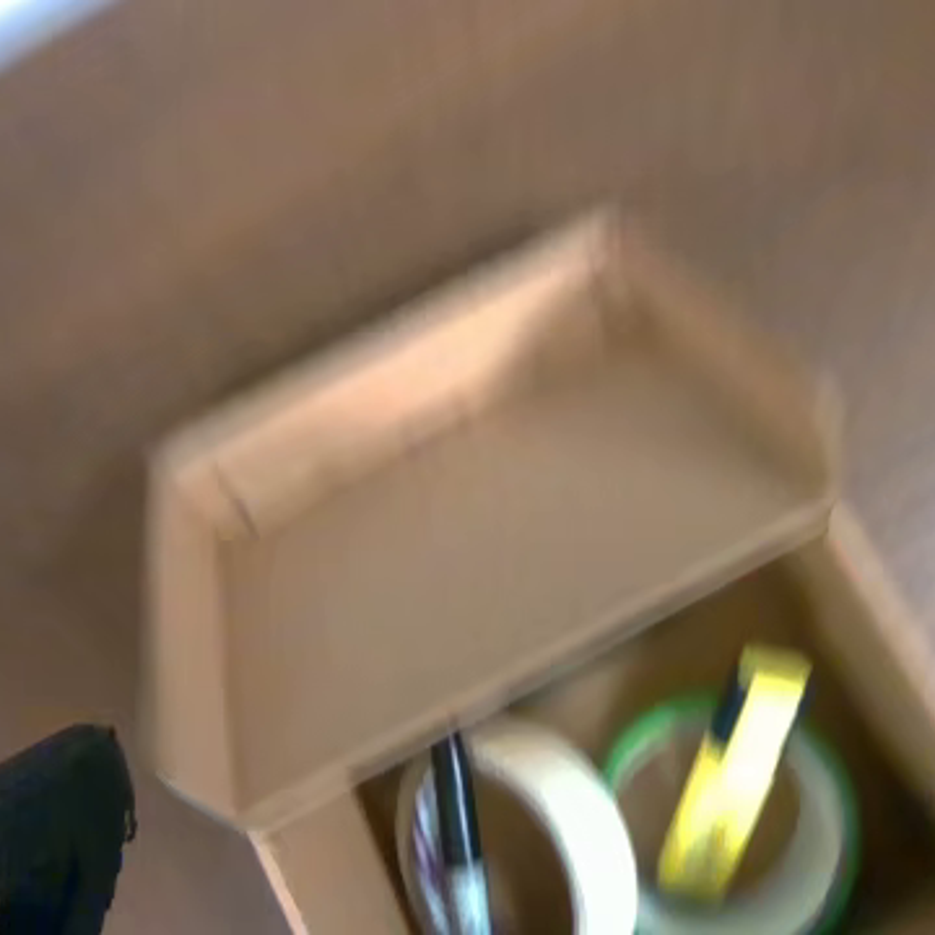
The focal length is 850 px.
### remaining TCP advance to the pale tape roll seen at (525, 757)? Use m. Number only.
0.130

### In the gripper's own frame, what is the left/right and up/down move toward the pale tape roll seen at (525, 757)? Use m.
left: 0.008, down: 0.129

